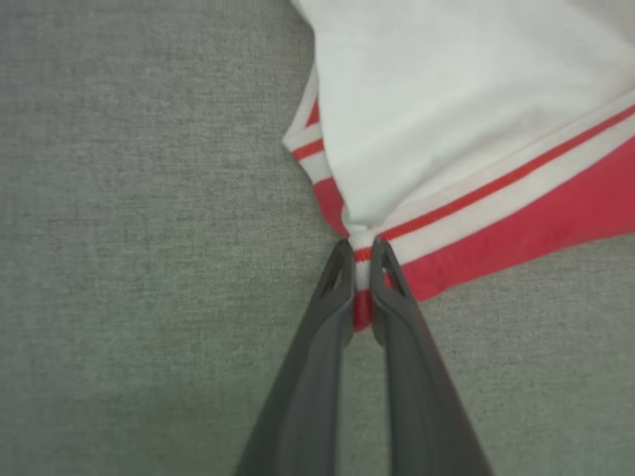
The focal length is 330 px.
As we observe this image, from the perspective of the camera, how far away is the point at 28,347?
0.107 meters

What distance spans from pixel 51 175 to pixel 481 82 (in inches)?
5.75

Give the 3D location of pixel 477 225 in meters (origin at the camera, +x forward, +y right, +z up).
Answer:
(0.109, 0.057, 0.005)

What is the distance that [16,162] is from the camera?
107mm

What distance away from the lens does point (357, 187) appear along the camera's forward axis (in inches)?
4.12

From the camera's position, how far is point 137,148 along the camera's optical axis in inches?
4.23

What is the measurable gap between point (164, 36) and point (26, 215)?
7.3 cm

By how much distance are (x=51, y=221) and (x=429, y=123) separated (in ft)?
0.413

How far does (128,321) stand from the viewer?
4.25 inches

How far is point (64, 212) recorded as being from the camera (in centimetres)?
10.7

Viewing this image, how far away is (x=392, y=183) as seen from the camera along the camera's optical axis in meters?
0.105

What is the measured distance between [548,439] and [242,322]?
4.87 inches

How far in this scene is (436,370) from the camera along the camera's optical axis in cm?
6.0

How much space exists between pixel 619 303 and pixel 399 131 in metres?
0.110

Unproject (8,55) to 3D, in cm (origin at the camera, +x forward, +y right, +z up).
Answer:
(10.8, -10.1, 6.0)

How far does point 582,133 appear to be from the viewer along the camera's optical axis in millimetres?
109

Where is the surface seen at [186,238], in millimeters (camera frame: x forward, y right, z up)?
(108, -42, 0)

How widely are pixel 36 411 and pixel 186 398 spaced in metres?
0.047
